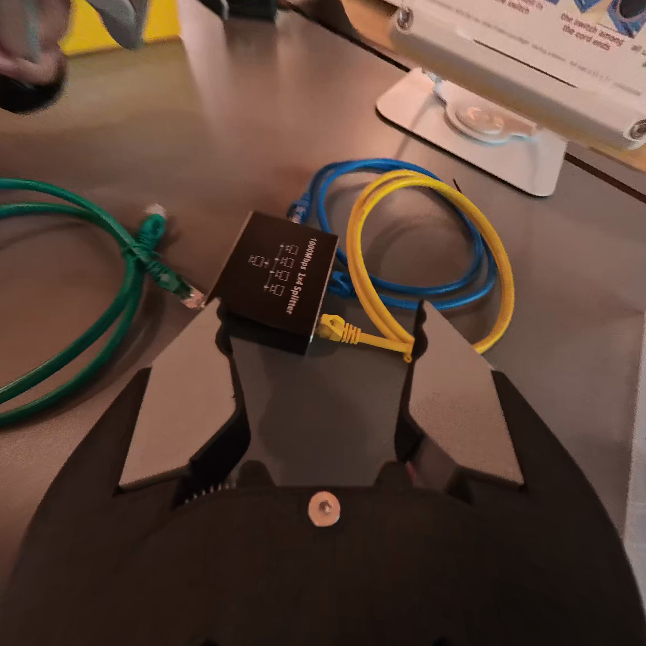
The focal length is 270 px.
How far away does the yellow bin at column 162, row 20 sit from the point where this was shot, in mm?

Roughly 294 millimetres from the viewpoint.

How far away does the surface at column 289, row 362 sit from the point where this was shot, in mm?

Roughly 170 millimetres from the viewpoint.

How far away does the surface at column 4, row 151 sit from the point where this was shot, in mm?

Roughly 205 millimetres from the viewpoint.

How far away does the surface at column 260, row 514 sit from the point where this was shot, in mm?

Roughly 49 millimetres from the viewpoint.

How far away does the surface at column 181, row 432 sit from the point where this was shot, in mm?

Roughly 67 millimetres from the viewpoint.

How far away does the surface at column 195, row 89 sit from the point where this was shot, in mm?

Roughly 280 millimetres from the viewpoint.

